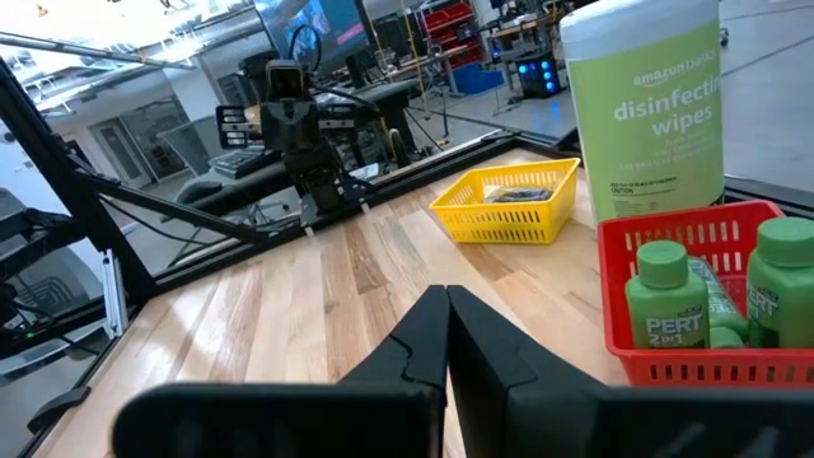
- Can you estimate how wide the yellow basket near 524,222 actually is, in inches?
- Maybe 6.4 in.
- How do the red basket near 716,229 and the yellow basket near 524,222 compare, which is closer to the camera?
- The red basket is closer to the camera.
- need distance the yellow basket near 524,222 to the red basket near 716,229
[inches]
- approx 6.8 in
